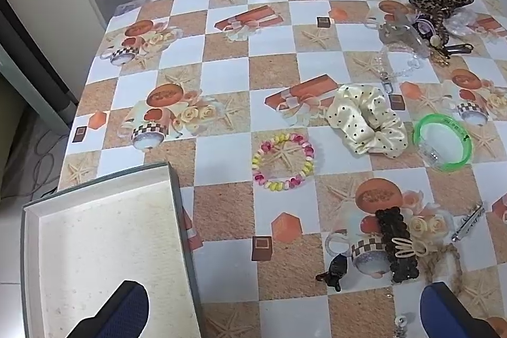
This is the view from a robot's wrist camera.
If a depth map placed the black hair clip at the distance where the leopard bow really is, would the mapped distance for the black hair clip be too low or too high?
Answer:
too high
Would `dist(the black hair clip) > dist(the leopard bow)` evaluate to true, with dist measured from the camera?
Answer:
no
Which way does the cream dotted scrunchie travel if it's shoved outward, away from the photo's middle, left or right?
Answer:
right
